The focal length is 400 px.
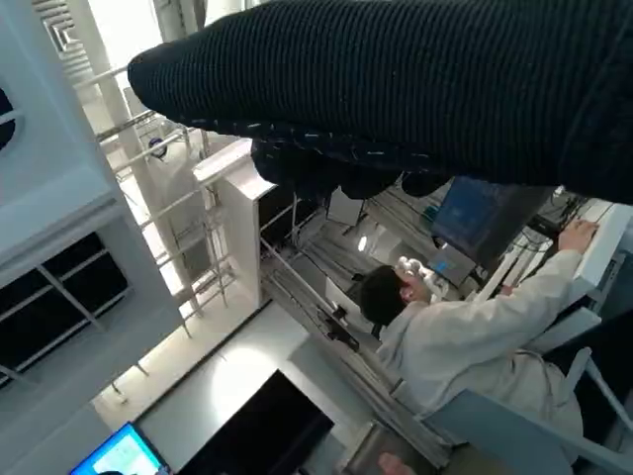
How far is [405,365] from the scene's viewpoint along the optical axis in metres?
1.13

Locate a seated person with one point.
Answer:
[464,335]

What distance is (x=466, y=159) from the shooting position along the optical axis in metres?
0.06

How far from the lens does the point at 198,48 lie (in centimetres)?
7.7

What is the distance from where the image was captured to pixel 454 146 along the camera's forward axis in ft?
0.20

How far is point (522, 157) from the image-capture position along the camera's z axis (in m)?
0.06
